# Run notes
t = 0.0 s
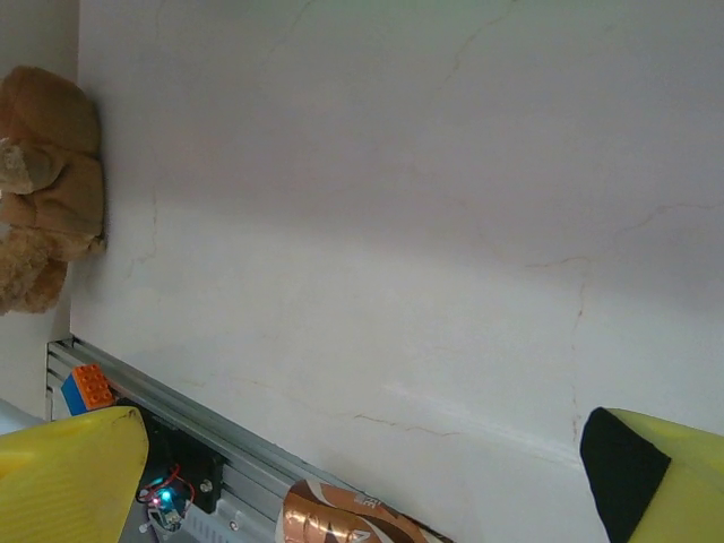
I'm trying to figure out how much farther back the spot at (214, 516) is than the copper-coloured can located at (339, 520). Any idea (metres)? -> Approximately 0.152 m.
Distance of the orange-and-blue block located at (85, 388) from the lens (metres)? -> Approximately 0.580 m.
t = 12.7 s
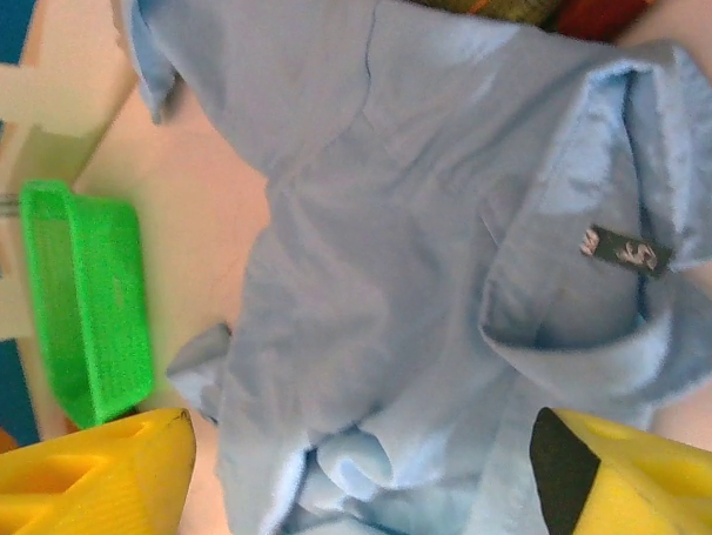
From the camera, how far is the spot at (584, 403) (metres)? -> Approximately 0.234 m.
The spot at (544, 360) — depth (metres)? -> Approximately 0.234 m.
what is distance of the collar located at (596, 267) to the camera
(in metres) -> Approximately 0.233 m.
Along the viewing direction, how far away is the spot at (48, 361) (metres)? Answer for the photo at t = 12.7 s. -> Approximately 0.795 m.
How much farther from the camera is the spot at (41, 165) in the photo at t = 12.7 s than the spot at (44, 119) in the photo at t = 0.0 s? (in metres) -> 0.239 m.
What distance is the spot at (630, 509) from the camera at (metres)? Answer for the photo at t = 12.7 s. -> Approximately 0.062 m.
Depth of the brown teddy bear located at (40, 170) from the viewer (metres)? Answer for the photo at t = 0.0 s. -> Approximately 0.503 m.
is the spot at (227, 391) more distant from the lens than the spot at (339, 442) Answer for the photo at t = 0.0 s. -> Yes.
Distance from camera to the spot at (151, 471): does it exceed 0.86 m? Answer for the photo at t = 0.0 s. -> No.
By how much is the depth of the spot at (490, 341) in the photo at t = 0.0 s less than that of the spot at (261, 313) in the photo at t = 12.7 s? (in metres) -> 0.150 m.
